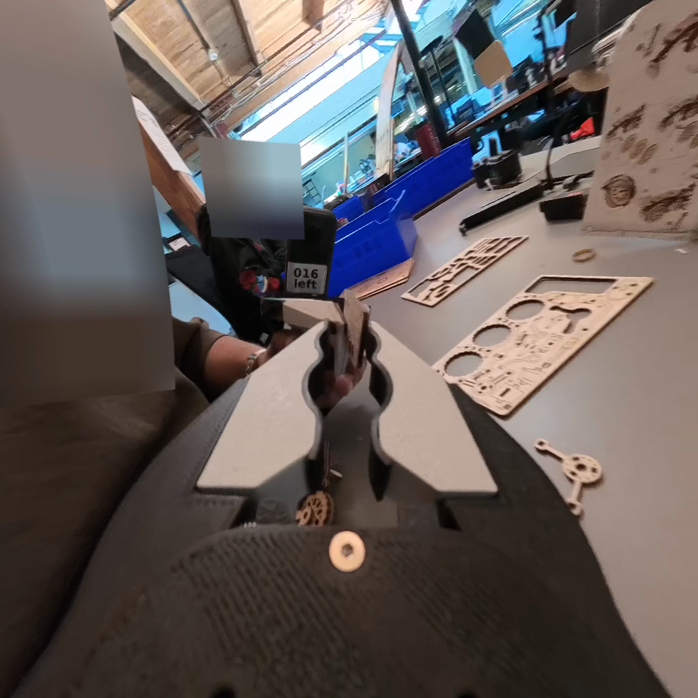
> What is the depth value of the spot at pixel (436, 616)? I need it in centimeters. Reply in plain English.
Approximately 4.3 cm.
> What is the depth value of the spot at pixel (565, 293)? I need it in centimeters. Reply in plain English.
Approximately 26.3 cm.
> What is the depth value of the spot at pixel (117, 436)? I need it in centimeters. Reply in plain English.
Approximately 22.9 cm.
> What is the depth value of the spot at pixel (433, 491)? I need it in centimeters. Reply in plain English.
Approximately 6.3 cm.
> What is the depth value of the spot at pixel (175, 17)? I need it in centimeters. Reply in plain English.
Approximately 345.7 cm.
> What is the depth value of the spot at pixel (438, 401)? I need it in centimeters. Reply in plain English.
Approximately 8.6 cm.
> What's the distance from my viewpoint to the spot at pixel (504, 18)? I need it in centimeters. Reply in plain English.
Close to 456.0 cm.
